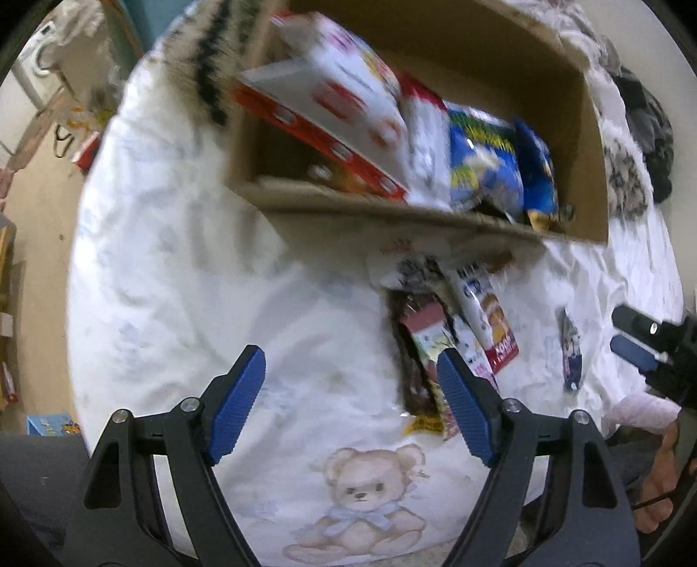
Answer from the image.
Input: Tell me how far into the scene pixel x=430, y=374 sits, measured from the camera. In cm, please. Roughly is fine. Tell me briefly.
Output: Along the camera's viewing axis, pixel x=430, y=374 is 16cm out.
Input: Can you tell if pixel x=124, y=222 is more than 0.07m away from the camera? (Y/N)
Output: Y
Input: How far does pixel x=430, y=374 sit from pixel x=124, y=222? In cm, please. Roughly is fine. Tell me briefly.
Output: distance from pixel x=124, y=222 to pixel x=430, y=374 is roughly 26cm
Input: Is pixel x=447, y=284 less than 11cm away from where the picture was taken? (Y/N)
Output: N
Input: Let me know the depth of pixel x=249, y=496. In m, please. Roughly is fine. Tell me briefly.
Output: The distance from the camera to pixel x=249, y=496 is 0.13m.
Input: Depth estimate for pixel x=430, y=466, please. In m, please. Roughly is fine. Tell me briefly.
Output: Measured from the camera, pixel x=430, y=466 is 0.16m away.
